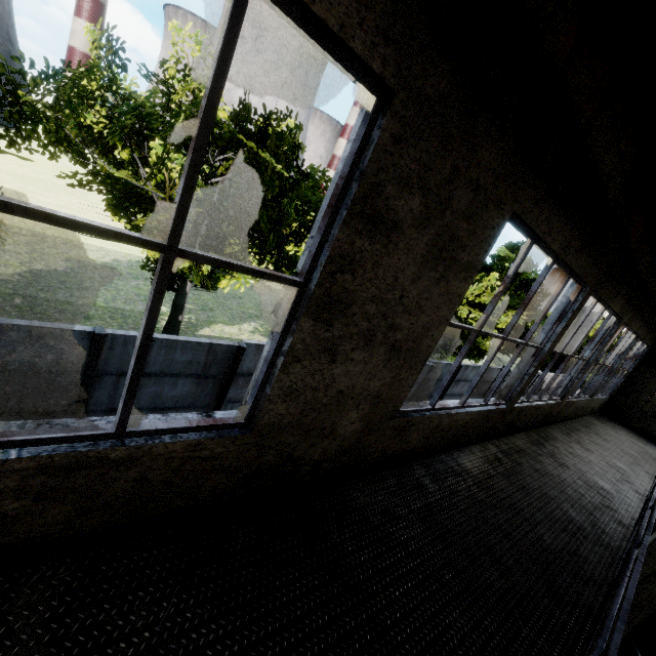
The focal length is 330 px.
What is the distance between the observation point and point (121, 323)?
13.7 metres

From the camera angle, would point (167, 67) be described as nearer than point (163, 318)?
Yes

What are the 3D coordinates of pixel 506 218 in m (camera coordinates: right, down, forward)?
(1.80, -1.10, 3.30)

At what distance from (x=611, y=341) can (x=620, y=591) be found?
818 cm

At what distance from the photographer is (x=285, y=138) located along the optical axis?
11.5 metres

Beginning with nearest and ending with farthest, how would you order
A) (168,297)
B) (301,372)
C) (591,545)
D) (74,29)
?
(301,372) < (591,545) < (168,297) < (74,29)

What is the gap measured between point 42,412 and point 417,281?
7.31 meters

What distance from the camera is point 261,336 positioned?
60.8 ft

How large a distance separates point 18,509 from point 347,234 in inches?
104

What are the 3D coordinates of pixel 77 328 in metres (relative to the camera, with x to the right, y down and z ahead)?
(-4.46, 0.01, 5.83)

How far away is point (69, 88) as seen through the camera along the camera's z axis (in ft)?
24.3

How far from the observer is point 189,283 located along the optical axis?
43.3 feet

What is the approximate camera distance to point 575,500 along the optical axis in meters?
6.15

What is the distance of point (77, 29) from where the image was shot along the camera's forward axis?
5022 centimetres

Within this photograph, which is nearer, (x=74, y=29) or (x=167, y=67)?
(x=167, y=67)

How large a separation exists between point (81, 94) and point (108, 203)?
339 centimetres

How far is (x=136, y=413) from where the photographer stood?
7340mm

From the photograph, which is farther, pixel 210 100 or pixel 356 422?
pixel 356 422

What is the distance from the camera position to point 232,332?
685 inches

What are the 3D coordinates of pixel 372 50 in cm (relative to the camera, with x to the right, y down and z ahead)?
(24, -152, 179)

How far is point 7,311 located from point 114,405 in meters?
8.32

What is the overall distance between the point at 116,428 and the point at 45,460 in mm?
363

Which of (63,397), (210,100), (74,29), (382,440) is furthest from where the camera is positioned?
(74,29)
